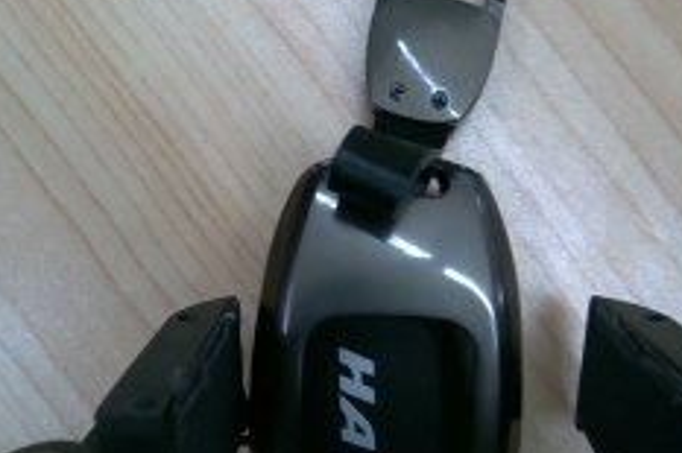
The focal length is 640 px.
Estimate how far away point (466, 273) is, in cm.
7.8
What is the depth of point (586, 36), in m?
0.11
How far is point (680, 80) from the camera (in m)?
0.11
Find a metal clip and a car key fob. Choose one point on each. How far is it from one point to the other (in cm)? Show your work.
Metal clip: at (431, 33), depth ≈ 10.1 cm
Car key fob: at (387, 320), depth ≈ 8.0 cm
Offset in the image plane ≈ 4.6 cm
Depth offset = 10.1 - 8.0 = 2.1 cm
Straight-line distance = √(offset in the image plane² + depth offset²) = √(4.6² + 2.1²) = 5.1 cm
